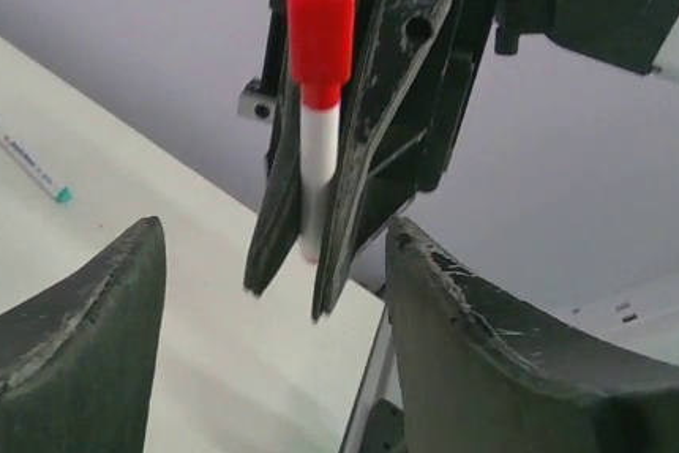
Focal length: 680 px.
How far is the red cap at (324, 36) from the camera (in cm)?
14.0
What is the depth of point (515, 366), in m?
0.072
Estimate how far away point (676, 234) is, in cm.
65.5
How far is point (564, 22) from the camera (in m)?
0.274
